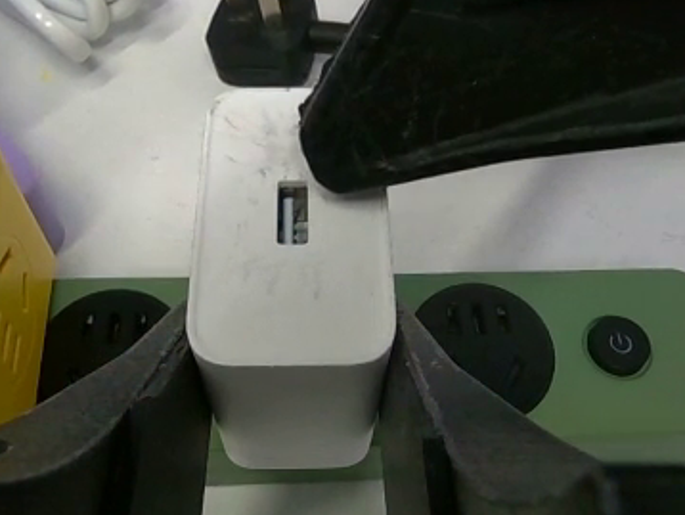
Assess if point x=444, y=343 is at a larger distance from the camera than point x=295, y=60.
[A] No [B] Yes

A

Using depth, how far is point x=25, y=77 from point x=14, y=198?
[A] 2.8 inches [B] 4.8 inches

B

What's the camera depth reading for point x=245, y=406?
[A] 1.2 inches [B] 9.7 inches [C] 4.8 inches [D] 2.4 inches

C

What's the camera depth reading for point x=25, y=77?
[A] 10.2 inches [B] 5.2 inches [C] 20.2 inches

A

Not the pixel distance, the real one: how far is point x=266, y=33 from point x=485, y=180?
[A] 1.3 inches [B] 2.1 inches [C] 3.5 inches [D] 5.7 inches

C

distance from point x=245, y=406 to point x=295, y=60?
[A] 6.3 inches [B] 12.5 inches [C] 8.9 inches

A

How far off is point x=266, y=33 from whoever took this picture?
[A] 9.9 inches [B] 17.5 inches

A

